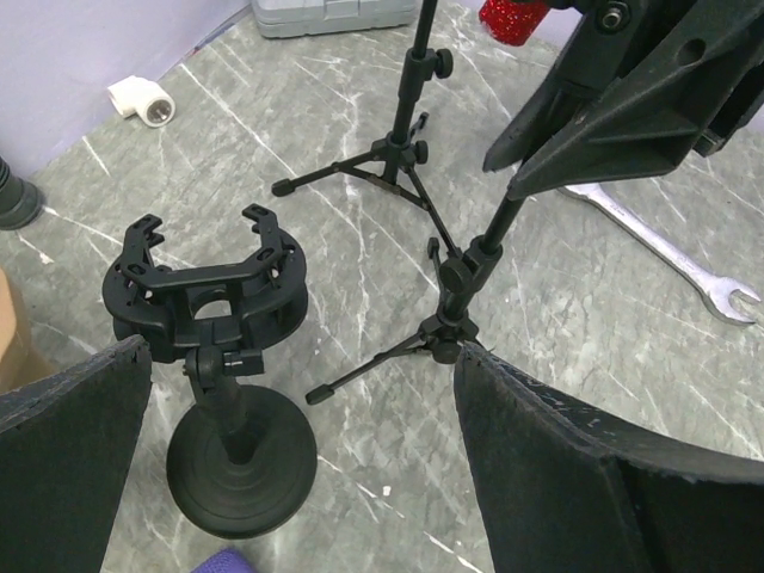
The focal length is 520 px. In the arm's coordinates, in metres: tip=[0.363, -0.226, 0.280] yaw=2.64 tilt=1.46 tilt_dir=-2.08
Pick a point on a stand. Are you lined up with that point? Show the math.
Stand: pixel (241, 454)
Spot straight below the gripper: (306, 510)
Gap right in the picture ≈ -0.045 m
Gap up in the picture ≈ 0.028 m
Picture right, in the arm's axes = (cos(yaw), sin(yaw)) = (cos(2.64), sin(2.64)) = (-0.877, 0.481)
Picture up, in the arm's axes = (-sin(yaw), cos(yaw)) = (-0.481, -0.877)
Move = gap right * picture right + gap up * picture up = -0.045 * (-0.877, 0.481) + 0.028 * (-0.481, -0.877) = (0.026, -0.046) m
New position = tip + move = (0.363, -0.226) + (0.026, -0.046) = (0.389, -0.272) m
Length of the move = sqrt(0.026^2 + (-0.046)^2) = 0.053 m
Lined up (within 0.02 m)? 0.053 >= 0.02, so no
